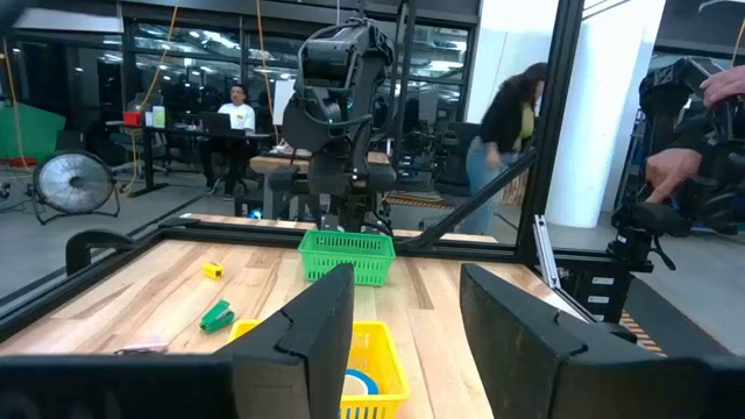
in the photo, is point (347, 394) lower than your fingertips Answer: yes
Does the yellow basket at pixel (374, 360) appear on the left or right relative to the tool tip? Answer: left
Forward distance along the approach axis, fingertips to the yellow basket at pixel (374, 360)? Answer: approx. 8.5in
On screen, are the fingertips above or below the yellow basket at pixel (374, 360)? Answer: above
